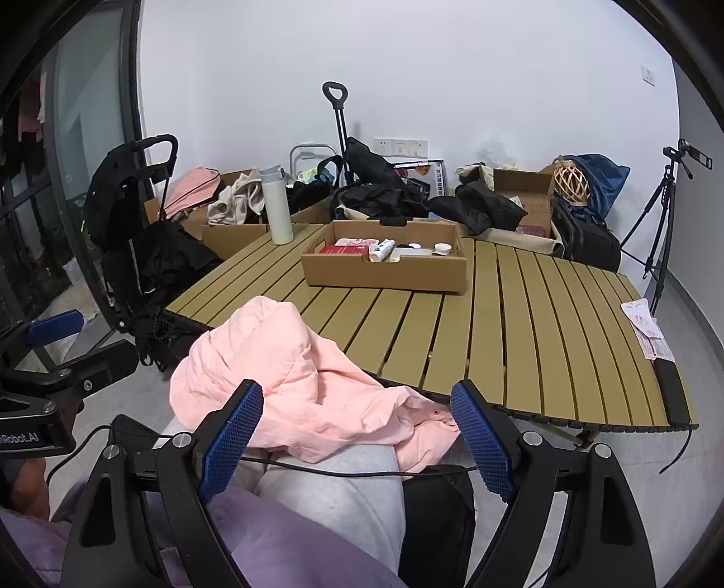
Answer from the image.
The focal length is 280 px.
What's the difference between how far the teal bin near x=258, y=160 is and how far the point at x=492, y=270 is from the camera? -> Not visible
how far the white flask near x=277, y=206 from the point at x=164, y=174 -> 0.65 m
